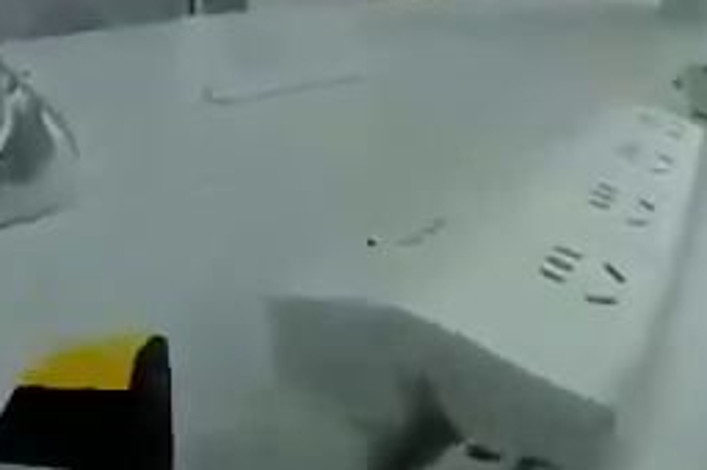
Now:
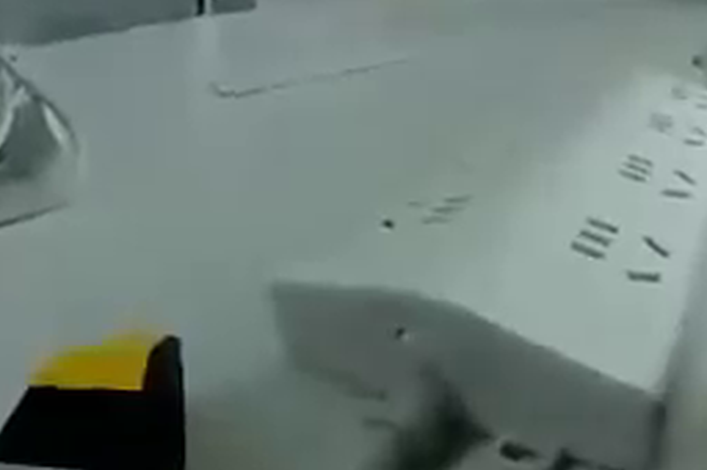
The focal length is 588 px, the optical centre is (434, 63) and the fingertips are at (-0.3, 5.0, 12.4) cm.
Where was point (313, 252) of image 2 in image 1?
[300, 266]
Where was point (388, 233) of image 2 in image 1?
[371, 251]
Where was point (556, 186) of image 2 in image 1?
[527, 211]
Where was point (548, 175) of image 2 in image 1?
[521, 199]
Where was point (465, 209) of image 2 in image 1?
[443, 231]
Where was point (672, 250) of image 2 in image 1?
[629, 276]
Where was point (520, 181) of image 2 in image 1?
[494, 204]
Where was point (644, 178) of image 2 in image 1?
[609, 205]
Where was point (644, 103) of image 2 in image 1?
[616, 130]
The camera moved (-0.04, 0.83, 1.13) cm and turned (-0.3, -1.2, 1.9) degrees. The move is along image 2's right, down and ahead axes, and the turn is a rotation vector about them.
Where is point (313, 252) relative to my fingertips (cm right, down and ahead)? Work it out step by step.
Match in image 1: (300, 266)
Lens distortion: too large to triangulate
Depth by eye ≈ 18.2 cm
Right of the camera ≈ -4.0 cm
Down from the camera ≈ 6.2 cm
From the fingertips = (right, down, depth) - fingertips = (-4.0, 6.2, 18.2) - (-0.3, 5.0, 12.4) = (-3.7, 1.2, 5.8) cm
Between the fingers? no
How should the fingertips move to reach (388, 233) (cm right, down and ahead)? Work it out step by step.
Match in image 1: (371, 251)
Lens distortion: too large to triangulate
Depth by eye ≈ 13.7 cm
Right of the camera = (x - centre x) × depth / focal length = (388 - 434) × 13.7 / 588 = -1.1 cm
Down from the camera = (y - centre y) × depth / focal length = (233 - 63) × 13.7 / 588 = 4.0 cm
From the fingertips = (right, down, depth) - fingertips = (-1.1, 4.0, 13.7) - (-0.3, 5.0, 12.4) = (-0.8, -1.0, 1.3) cm
Between the fingers? maybe
